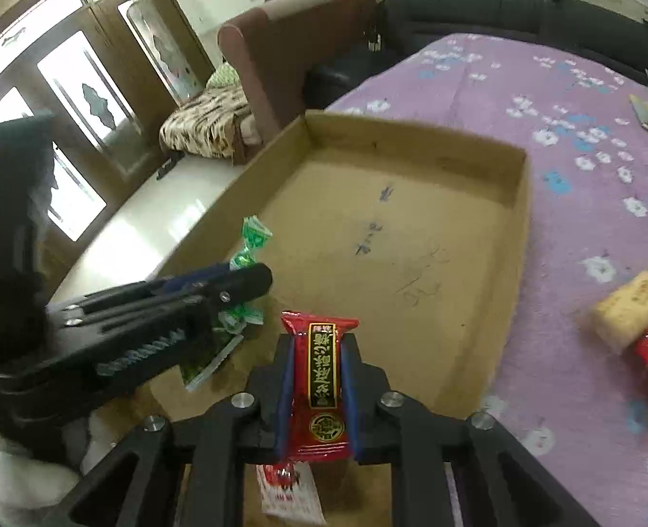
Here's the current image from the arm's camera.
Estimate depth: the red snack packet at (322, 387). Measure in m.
0.106 m
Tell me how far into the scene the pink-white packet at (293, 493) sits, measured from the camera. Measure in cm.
10.3 cm
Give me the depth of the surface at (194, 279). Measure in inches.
5.9 in
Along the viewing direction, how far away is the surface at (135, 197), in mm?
2342 mm
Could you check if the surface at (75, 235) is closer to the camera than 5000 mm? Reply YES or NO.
YES
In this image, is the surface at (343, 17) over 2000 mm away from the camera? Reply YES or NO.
NO
